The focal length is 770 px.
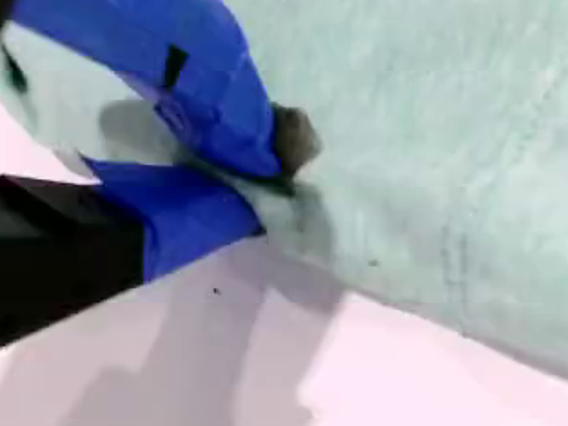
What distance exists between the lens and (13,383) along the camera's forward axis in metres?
0.153

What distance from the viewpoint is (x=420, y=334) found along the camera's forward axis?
10.9 cm

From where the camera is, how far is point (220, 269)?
0.441ft

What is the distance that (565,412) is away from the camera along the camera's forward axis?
0.095 metres
